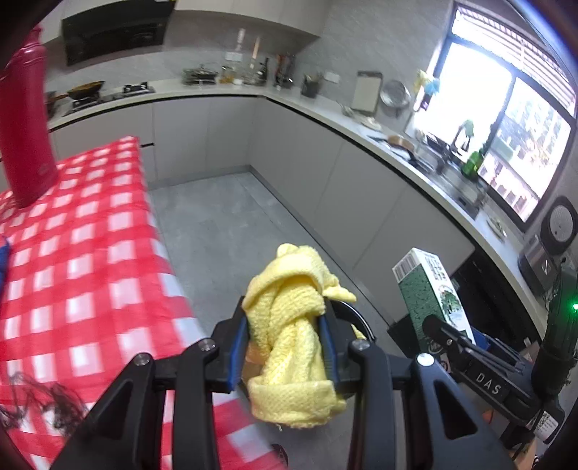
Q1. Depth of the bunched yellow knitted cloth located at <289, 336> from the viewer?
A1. 9.0 cm from the camera.

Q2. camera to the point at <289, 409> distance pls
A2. Somewhere near 6.5 cm.

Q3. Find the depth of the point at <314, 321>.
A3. Approximately 9.6 cm.

